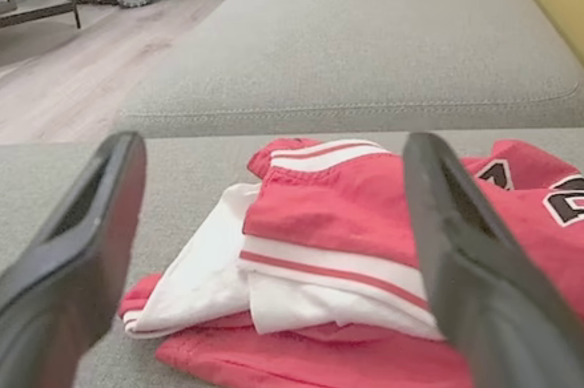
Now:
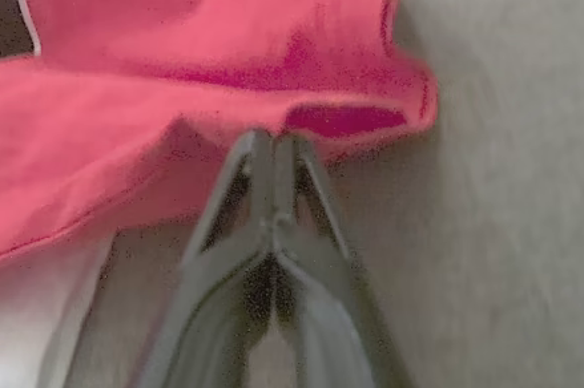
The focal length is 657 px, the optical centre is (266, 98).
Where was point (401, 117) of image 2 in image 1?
hidden
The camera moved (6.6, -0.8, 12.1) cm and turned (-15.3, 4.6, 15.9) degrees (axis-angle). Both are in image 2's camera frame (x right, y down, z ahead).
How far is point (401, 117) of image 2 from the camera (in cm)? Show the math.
Match in image 1: hidden, so can't triangulate
Depth by eye ≈ 16.8 cm
